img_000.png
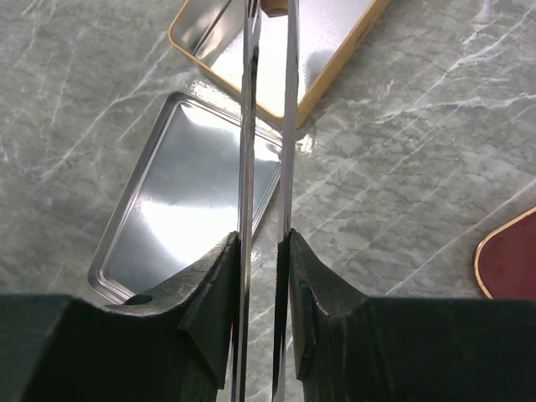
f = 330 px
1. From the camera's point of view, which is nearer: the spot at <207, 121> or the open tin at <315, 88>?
the open tin at <315, 88>
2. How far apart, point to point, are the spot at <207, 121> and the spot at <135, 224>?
4.5 in
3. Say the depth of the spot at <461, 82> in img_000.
10.1 in
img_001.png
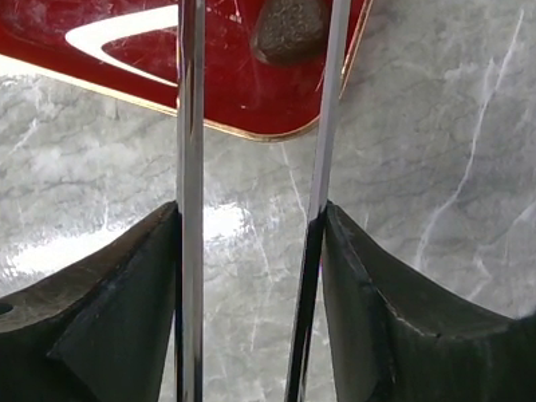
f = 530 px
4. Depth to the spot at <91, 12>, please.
8.6 in
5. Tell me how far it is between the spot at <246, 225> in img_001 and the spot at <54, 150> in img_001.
3.7 in
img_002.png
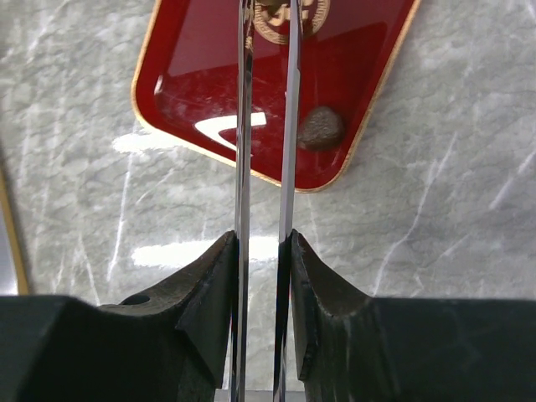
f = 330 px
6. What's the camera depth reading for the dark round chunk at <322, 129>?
8.7 in
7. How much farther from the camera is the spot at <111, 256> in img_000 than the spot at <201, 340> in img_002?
9.0 in
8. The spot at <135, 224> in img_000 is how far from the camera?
11.8 in
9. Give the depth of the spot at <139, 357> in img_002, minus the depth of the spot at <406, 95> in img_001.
-6.5 in
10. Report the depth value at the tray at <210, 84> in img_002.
9.8 in
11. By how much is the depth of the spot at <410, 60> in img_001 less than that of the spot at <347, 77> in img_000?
2.3 in
